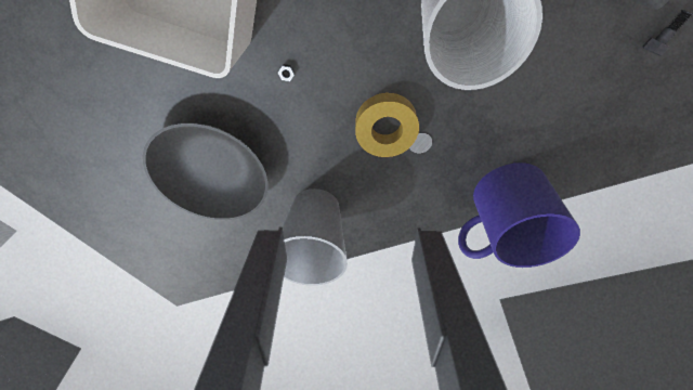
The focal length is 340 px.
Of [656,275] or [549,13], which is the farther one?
[656,275]

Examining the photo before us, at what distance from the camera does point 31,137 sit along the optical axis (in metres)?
0.38

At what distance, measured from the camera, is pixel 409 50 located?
12.16 inches

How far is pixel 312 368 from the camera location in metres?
2.29

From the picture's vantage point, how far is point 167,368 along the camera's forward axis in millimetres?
2361

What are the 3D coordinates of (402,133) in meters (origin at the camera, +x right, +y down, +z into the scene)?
(0.057, -0.062, 0.345)

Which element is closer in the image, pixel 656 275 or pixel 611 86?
pixel 611 86

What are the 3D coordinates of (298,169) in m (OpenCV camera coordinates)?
(-0.057, -0.030, 0.402)

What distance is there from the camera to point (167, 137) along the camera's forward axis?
35.7 cm

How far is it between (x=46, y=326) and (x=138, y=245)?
220.7 cm

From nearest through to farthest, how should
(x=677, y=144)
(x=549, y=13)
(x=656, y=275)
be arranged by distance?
(x=549, y=13)
(x=677, y=144)
(x=656, y=275)

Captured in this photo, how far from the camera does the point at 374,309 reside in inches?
69.72

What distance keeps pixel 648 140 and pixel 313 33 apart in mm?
366

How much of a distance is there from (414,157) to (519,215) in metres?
0.12

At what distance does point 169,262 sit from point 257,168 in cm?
26.4

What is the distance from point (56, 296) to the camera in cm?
177.8

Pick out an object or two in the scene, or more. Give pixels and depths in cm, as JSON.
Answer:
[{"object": "coin", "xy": [421, 143], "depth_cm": 37.1}, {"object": "mug", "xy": [513, 205], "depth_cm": 34.7}, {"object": "cup", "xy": [479, 39], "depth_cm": 26.6}, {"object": "bolt", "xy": [666, 35], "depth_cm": 28.4}, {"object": "bowl", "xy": [205, 171], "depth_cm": 40.3}, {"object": "nut", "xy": [283, 75], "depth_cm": 32.4}]

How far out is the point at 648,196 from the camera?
47.96 inches
